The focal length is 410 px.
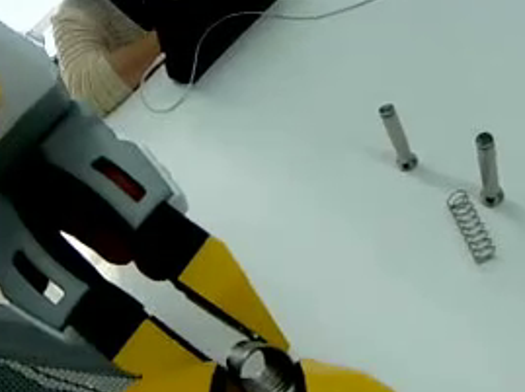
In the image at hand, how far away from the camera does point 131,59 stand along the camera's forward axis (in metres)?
0.68

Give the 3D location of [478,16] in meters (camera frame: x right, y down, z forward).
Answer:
(0.232, -0.188, 0.363)

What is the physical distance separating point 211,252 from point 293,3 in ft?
1.89

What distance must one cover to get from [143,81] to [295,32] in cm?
32.6

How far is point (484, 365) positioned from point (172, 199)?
183 mm

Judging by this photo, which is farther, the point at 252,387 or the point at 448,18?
the point at 448,18

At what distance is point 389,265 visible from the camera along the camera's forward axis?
258 millimetres

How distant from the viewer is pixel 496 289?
0.21m

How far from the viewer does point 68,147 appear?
14.9 cm

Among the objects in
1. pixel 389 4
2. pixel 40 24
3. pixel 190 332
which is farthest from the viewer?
pixel 40 24

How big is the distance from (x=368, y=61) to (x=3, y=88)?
0.38 metres

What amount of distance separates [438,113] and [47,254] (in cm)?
30.3

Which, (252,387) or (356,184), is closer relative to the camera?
(252,387)

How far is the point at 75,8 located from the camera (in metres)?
0.73

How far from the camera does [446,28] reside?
37.8cm

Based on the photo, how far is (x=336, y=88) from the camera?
1.332 feet

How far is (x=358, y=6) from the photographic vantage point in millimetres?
500

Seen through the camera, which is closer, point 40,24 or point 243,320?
point 243,320

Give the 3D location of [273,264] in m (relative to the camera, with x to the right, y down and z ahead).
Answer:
(0.009, 0.052, 0.308)

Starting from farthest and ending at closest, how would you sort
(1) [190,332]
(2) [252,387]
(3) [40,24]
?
1. (3) [40,24]
2. (1) [190,332]
3. (2) [252,387]

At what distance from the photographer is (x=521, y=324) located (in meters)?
0.19

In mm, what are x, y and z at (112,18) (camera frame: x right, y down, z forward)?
(-312, -364, 751)
